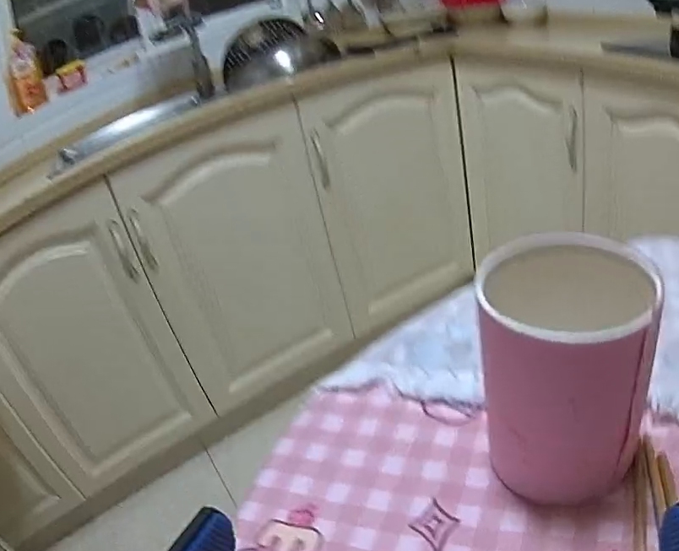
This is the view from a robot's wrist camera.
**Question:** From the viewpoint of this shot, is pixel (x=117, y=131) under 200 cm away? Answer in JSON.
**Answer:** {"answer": true}

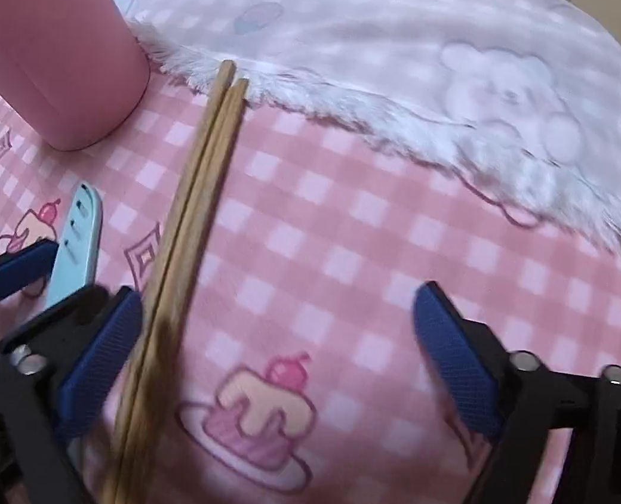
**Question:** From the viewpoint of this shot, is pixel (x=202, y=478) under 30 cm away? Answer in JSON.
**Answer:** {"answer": true}

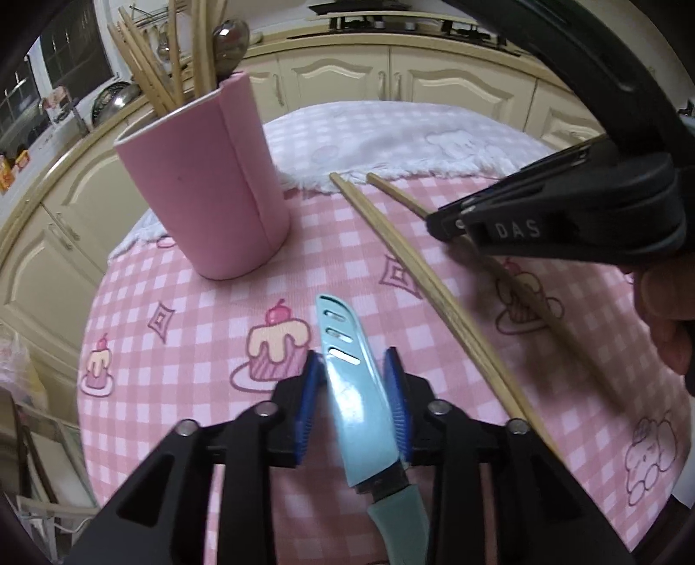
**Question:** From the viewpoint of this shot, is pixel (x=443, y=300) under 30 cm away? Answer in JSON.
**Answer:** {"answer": true}

